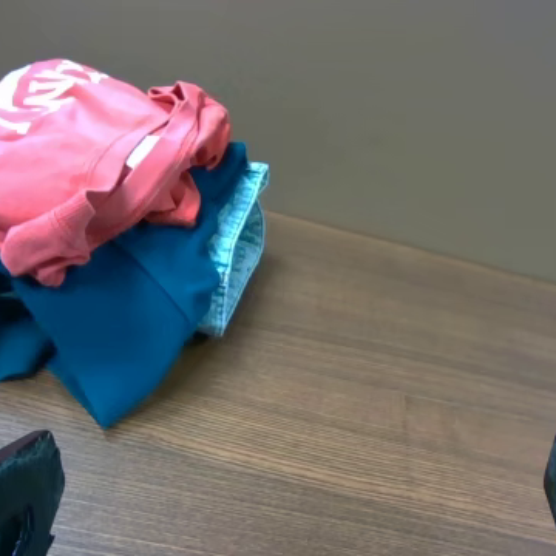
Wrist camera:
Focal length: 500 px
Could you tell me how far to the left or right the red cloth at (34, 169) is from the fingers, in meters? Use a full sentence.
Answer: For the fingers to line up with the red cloth at (34, 169), the hand should shift 0.155 m left.
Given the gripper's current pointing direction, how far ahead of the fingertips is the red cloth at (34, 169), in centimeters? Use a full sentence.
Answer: Only counting the approach direction, the red cloth at (34, 169) is forward of the fingertip plane by 21.0 cm.
